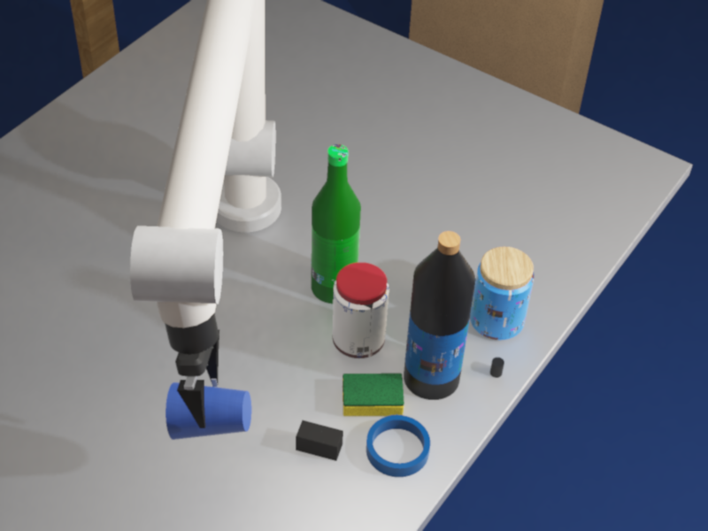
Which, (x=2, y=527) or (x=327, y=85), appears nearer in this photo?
(x=2, y=527)

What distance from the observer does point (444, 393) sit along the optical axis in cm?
184.8

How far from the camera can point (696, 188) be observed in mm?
3392

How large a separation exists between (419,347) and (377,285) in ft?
0.38

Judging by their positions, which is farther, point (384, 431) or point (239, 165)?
point (239, 165)

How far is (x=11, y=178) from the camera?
84.82 inches

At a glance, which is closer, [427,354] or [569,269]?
[427,354]

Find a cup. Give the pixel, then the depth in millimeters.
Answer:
(218, 411), 1603 millimeters

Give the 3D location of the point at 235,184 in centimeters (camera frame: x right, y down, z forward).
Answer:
(-19.8, -13.6, 203.2)

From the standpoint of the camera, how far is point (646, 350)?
299.3cm

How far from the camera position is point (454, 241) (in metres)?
1.65

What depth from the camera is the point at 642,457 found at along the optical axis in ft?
9.12

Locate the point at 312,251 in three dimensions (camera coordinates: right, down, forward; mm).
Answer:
(-65, -22, 1923)

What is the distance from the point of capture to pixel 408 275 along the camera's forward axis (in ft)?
6.65

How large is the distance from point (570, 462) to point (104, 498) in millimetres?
1350

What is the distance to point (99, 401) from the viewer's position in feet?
6.02

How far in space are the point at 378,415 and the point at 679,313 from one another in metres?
1.48

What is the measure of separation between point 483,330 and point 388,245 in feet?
0.81
